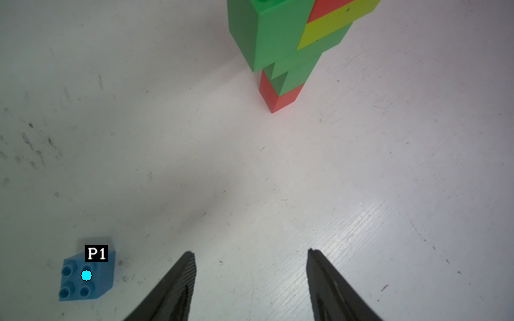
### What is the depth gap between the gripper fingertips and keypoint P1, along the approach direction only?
32 millimeters

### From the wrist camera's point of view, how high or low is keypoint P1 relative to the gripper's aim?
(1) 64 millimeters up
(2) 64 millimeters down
(2)

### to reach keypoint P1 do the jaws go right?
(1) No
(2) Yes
(1)

